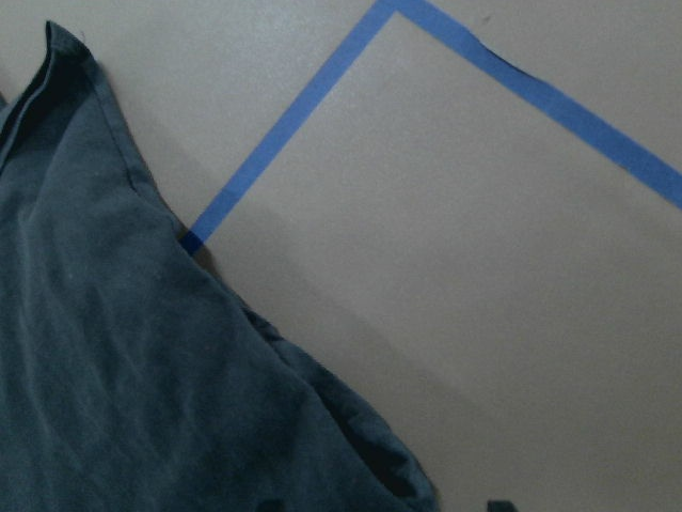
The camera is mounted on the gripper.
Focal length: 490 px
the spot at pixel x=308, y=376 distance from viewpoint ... 18.9cm.
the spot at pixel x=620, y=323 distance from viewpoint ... 16.6cm.
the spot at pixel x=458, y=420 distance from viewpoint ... 17.7cm.
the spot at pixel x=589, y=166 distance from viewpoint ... 17.4cm.
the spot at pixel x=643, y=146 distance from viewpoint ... 17.0cm.
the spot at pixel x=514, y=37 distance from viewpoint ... 18.7cm.
